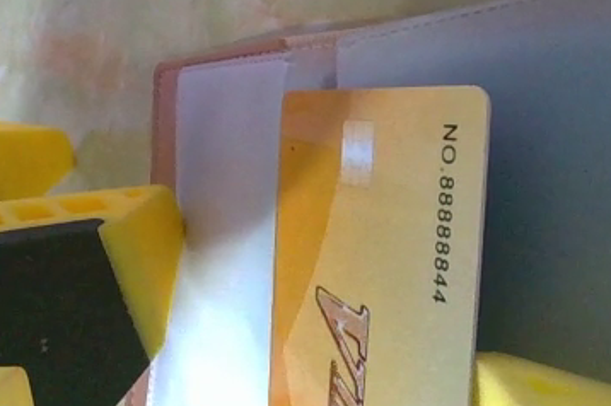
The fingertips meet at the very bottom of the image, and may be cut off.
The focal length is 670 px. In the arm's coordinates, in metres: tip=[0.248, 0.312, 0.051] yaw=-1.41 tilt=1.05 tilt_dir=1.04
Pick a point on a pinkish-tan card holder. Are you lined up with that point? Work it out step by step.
Pinkish-tan card holder: at (586, 183)
Going straight down, the gripper lands at: (352, 371)
Error right in the picture ≈ 0.032 m
Error up in the picture ≈ 0.028 m
Picture right, in the arm's axes = (cos(yaw), sin(yaw)) = (cos(-1.41), sin(-1.41)) = (0.160, -0.987)
Picture up, in the arm's axes = (-sin(yaw), cos(yaw)) = (0.987, 0.160)
Move = error right × picture right + error up × picture up = 0.032 × (0.160, -0.987) + 0.028 × (0.987, 0.160) = (0.033, -0.027) m
Target = tip + move = (0.248, 0.312) + (0.033, -0.027) = (0.281, 0.285) m
Length of the move = √(0.033² + (-0.027)²) = 0.043 m
Lined up (within 0.02 m)? 0.043 ≥ 0.02, so no
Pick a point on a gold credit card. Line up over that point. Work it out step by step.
Gold credit card: at (372, 302)
Going straight down, the gripper lands at: (352, 371)
Error right in the picture ≈ 0.006 m
Error up in the picture ≈ 0.011 m
Picture right, in the arm's axes = (cos(yaw), sin(yaw)) = (cos(-1.41), sin(-1.41)) = (0.160, -0.987)
Picture up, in the arm's axes = (-sin(yaw), cos(yaw)) = (0.987, 0.160)
Move = error right × picture right + error up × picture up = 0.006 × (0.160, -0.987) + 0.011 × (0.987, 0.160) = (0.012, -0.004) m
Target = tip + move = (0.248, 0.312) + (0.012, -0.004) = (0.260, 0.308) m
Length of the move = √(0.012² + (-0.004)²) = 0.013 m
Lined up before the move (within 0.02 m)? 0.013 < 0.02, so yes
